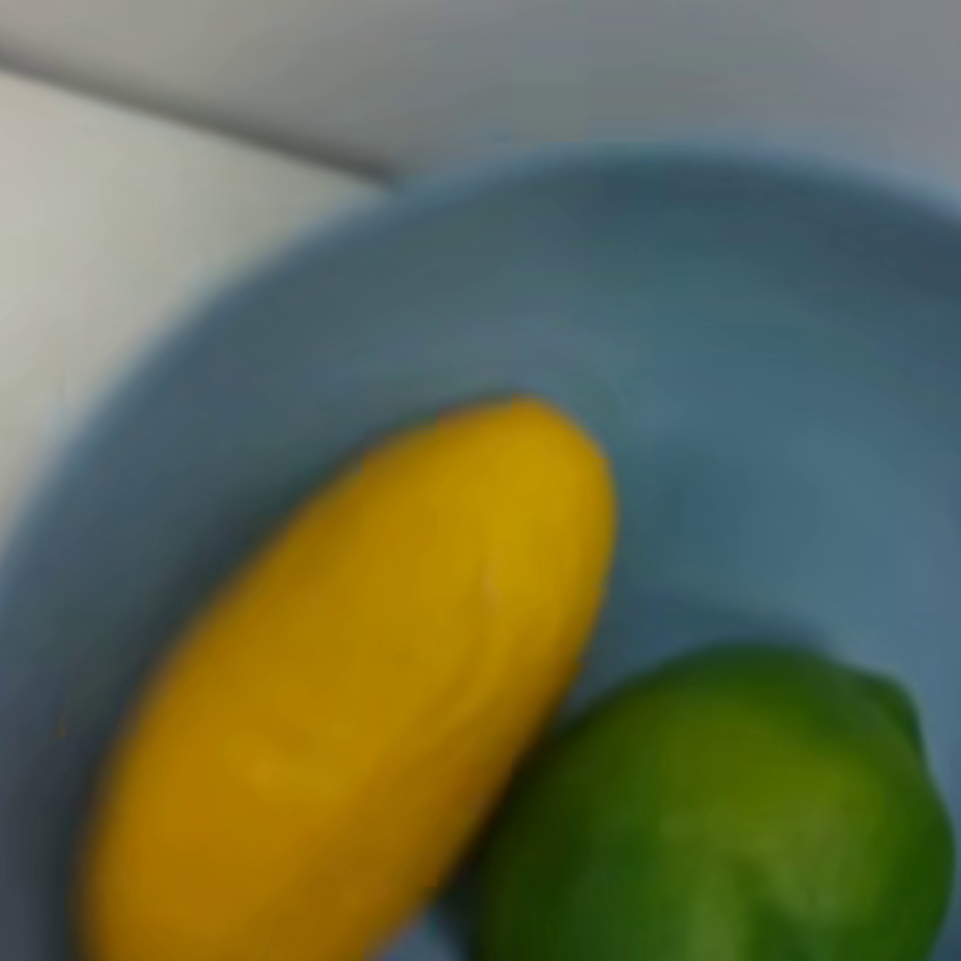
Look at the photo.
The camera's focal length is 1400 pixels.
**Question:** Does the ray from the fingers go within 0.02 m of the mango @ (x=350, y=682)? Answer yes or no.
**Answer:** No.

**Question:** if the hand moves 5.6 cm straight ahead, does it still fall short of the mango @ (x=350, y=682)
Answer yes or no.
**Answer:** Yes.

